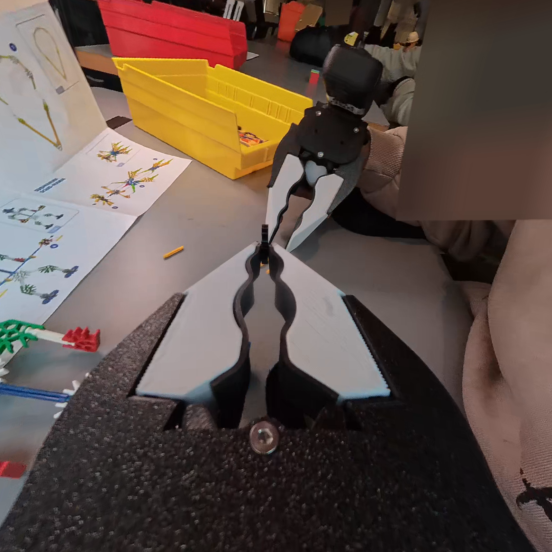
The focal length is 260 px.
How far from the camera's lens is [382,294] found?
305 mm

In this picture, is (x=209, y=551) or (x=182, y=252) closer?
(x=209, y=551)

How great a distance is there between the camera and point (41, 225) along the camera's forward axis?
0.901 ft

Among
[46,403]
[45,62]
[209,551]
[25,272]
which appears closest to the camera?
[209,551]

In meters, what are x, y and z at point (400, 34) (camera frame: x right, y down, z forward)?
(1.941, -3.793, 4.079)

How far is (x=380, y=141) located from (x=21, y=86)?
433 mm

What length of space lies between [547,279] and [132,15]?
32.48 inches

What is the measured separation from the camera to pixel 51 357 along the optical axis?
0.189 metres

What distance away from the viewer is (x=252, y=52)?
1.057 m

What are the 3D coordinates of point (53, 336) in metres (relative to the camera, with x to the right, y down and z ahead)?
(-0.164, 0.044, 0.187)

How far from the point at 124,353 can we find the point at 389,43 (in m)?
4.979

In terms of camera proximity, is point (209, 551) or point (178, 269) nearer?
point (209, 551)

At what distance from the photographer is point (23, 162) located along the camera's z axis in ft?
1.019

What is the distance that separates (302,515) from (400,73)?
1480 mm

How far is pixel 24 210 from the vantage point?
287mm

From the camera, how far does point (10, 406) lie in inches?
6.47

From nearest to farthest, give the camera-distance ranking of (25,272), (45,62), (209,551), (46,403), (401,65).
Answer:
(209,551) → (46,403) → (25,272) → (45,62) → (401,65)

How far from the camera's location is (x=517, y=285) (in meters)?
0.231

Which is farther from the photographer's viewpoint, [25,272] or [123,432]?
[25,272]

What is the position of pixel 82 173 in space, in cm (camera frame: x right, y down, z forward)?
(-27.3, -14.5, 35.5)

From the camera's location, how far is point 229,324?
3.29 inches

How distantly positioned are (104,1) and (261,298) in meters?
0.730
